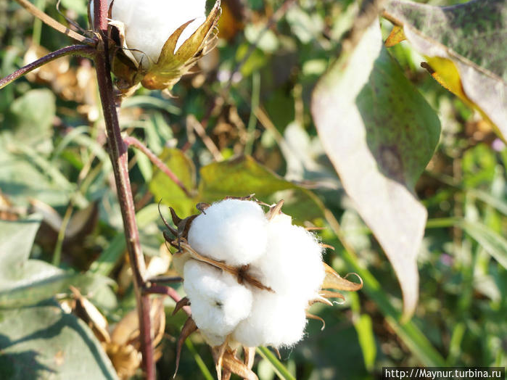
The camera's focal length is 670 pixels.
The fluffy white cotton fiber at <259, 262> sits 297 millimeters from the camera.
Measured from the camera, the green leaf at <379, 148> is 271 millimeters away.
The pointed dried sepal at <166, 57> sits 298 millimeters from the camera.
A straight line from the pointed dried sepal at <166, 57> to the fluffy white cotton fiber at <259, 262> would be 100 millimeters long.
Measured point to point, pixel <505, 36> and the green leaf at <379, 148> are 65 millimeters apart.
Pixel <351, 83> and pixel <254, 224> sit about 73 millimeters from each other.
Looking through the camera, pixel <394, 212> is about 257 millimeters away.
